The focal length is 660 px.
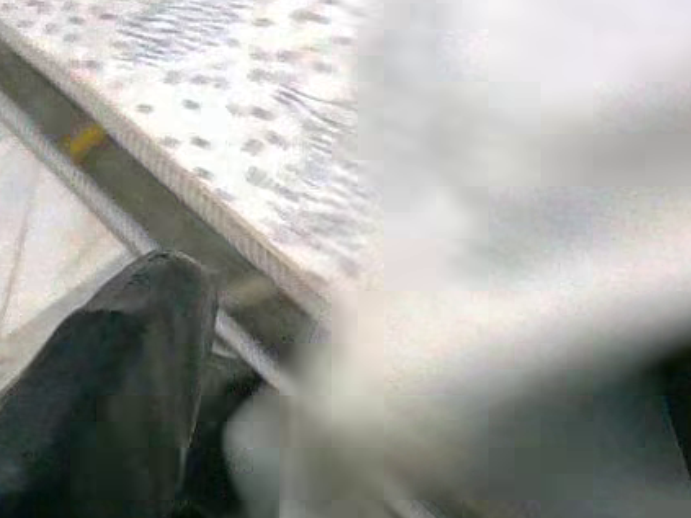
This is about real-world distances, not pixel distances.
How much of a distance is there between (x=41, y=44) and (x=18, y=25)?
0.033 metres

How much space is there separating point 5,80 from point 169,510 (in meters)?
0.392

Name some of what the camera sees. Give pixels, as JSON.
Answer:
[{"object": "blurred pillow", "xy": [615, 84]}]

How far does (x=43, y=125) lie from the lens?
0.380 metres

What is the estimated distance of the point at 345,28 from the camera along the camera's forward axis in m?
0.296

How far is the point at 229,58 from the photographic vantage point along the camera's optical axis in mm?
316

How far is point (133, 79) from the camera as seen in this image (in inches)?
13.08

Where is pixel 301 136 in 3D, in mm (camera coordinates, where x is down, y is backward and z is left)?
(-50, -275, 18)

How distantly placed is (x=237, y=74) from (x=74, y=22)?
129mm

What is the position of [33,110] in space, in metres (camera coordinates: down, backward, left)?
(-0.084, -0.386, 0.176)

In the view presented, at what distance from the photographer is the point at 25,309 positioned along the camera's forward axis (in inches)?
36.37

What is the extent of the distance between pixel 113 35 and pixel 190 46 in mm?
55

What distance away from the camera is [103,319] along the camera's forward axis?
2.89 inches

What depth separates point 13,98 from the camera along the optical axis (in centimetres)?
40.4

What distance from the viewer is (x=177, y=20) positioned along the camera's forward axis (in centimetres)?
34.3
